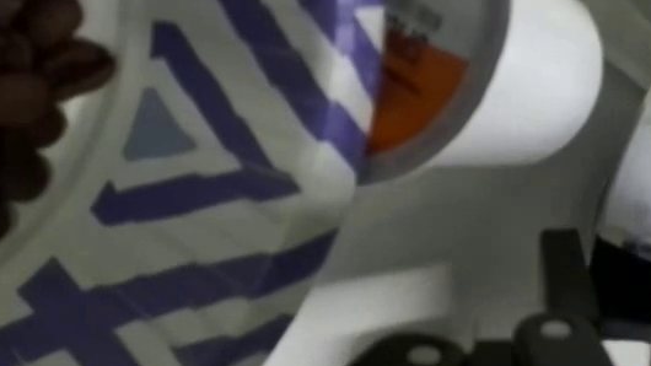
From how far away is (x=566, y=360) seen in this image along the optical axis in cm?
11.4

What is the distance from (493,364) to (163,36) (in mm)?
66

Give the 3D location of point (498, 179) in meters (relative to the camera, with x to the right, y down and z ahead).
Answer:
(0.038, -0.001, 0.194)

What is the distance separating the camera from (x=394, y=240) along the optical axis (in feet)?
0.60

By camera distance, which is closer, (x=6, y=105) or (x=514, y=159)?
(x=6, y=105)

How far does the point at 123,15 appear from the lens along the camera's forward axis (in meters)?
0.14

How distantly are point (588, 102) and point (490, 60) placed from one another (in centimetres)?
4.0

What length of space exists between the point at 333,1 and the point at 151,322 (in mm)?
52

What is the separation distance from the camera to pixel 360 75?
0.12 meters

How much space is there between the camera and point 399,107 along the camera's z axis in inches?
5.09

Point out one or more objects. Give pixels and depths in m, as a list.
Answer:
- coffee pod (491,54): 0.122 m

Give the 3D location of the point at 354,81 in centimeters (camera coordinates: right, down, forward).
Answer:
(0.4, -1.4, 12.5)

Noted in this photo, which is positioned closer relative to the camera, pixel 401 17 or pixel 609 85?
pixel 401 17

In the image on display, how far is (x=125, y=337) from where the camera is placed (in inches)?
5.25

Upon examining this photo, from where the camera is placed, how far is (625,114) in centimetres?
20.8

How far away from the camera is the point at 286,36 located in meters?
0.12
